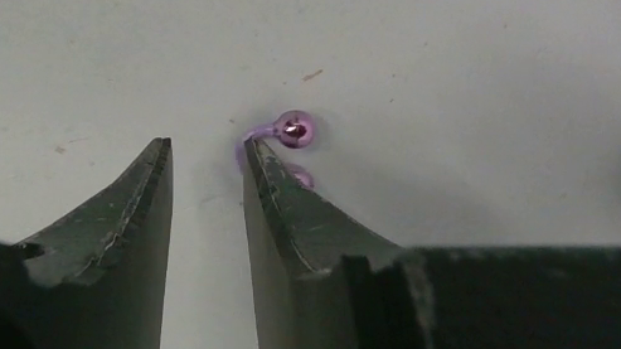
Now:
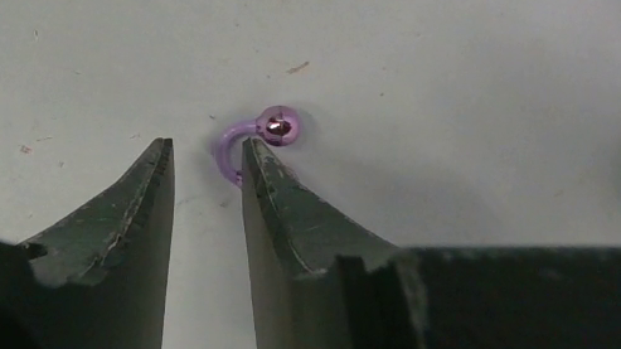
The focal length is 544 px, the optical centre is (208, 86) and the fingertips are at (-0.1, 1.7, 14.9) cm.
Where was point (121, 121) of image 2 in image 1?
[148, 124]
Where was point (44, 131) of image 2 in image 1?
[77, 133]
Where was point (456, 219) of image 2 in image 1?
[462, 222]
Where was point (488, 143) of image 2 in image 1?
[493, 148]
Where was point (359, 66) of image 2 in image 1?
[370, 73]
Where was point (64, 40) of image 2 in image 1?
[97, 49]
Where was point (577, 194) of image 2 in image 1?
[580, 198]
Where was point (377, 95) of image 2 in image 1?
[387, 101]
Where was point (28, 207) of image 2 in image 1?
[61, 203]
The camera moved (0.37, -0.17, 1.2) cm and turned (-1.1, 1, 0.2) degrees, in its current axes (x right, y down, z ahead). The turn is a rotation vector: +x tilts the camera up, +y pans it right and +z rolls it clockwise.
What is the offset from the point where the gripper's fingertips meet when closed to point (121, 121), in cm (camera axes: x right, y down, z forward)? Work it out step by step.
Same point in image 1: (148, 124)
Lens distortion: small
With the camera's turn undone = (148, 124) rotated by (1.1, -1, -0.2) degrees = (139, 114)
Parallax in x = 139 − 121 = 18 px
Pixels from centre = 139 − 208 = -69 px
Depth = (focal length × move right − pixels from centre × move ahead) ÷ parallax = (544 × 0.37 − (-69) × 1.2) ÷ 18 = (201.28 − (-82.8)) ÷ 18 = 284.08 ÷ 18 = 15.8 cm
Right of the camera = (x − centre x) × depth ÷ focal length = (121 − 208) × 15.8 ÷ 544 = -2.5 cm
Down from the camera = (y − centre y) × depth ÷ focal length = (121 − 86) × 15.8 ÷ 544 = 1.0 cm
From the fingertips = (right, down, depth) − fingertips = (-2.5, 1.0, 15.8) − (-0.1, 1.7, 14.9) = (-2.4, -0.7, 0.9) cm
Between the fingers? maybe
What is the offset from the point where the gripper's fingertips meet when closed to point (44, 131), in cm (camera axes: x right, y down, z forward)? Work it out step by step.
Same point in image 1: (77, 133)
Lens distortion: small
With the camera's turn undone = (77, 133) rotated by (1.1, -1, -0.2) degrees = (67, 123)
Parallax in x = 67 − 44 = 23 px
Pixels from centre = 67 − 208 = -141 px
Depth = (focal length × move right − pixels from centre × move ahead) ÷ parallax = (544 × 0.37 − (-141) × 1.2) ÷ 23 = (201.28 − (-169.2)) ÷ 23 = 370.48 ÷ 23 = 16.1 cm
Right of the camera = (x − centre x) × depth ÷ focal length = (44 − 208) × 16.1 ÷ 544 = -4.9 cm
Down from the camera = (y − centre y) × depth ÷ focal length = (131 − 86) × 16.1 ÷ 544 = 1.3 cm
From the fingertips = (right, down, depth) − fingertips = (-4.9, 1.3, 16.1) − (-0.1, 1.7, 14.9) = (-4.8, -0.4, 1.2) cm
Between the fingers? maybe
